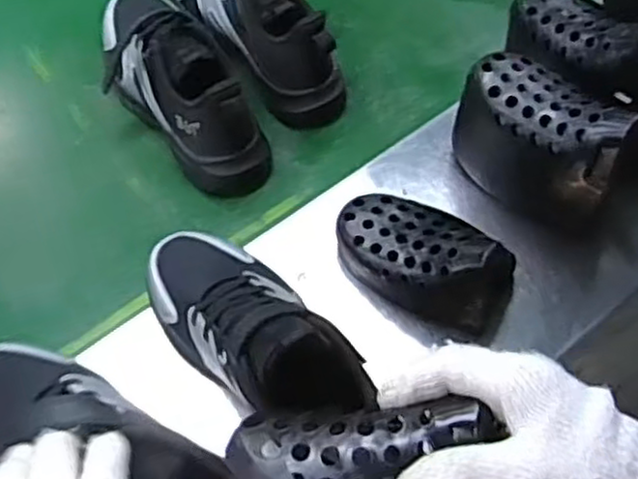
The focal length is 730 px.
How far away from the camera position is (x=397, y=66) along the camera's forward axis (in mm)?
749

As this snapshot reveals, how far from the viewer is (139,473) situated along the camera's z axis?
1.383 feet

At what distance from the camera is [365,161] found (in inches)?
26.68

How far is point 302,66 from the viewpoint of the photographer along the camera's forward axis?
0.672 meters

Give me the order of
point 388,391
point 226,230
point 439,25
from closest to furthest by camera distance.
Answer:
point 388,391 → point 226,230 → point 439,25

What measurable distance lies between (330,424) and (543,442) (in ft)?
0.354

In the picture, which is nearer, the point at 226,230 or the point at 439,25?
the point at 226,230

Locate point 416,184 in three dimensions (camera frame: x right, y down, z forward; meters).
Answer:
(0.088, -0.049, 0.645)

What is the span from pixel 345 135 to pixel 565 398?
417 mm

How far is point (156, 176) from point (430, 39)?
31.6 centimetres

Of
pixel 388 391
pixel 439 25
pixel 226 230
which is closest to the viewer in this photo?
pixel 388 391

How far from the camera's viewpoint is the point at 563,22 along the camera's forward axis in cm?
58.4

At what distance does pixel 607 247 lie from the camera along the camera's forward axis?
1.909ft

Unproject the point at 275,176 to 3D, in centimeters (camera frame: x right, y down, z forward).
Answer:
(-3.8, -5.8, 68.6)

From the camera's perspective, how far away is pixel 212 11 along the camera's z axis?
71.2 cm

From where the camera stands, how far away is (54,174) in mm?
699

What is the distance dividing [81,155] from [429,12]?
38.7cm

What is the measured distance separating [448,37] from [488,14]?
5.6 cm

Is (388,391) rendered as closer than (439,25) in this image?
Yes

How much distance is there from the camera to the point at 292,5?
662 mm

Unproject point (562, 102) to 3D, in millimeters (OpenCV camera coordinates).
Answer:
(180, -101, 527)

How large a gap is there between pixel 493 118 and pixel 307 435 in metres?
0.291
